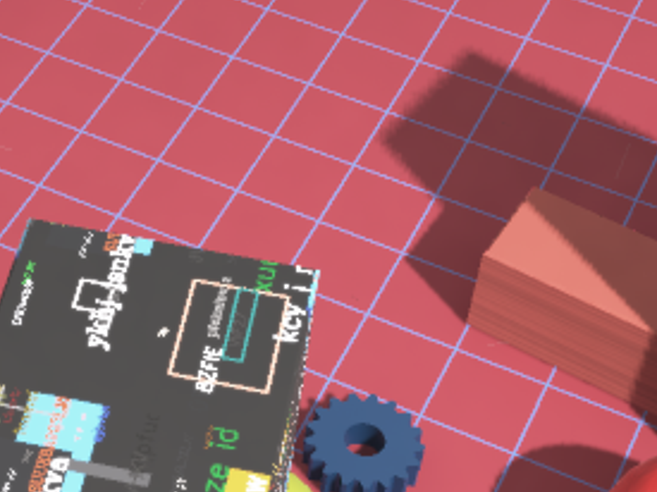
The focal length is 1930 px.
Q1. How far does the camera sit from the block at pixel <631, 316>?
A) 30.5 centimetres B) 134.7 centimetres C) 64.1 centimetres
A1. C

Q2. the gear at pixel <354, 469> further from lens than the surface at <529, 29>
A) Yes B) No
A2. B

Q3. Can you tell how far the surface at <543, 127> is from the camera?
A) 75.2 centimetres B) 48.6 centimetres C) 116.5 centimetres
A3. A

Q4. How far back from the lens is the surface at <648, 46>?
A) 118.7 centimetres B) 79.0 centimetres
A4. B

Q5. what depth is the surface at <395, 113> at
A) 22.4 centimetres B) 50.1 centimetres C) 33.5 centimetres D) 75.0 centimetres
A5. D

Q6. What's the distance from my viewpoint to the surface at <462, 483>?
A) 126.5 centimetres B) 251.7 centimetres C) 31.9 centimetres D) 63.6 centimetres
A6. D

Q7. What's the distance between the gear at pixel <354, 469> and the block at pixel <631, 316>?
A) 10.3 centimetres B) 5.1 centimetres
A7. A

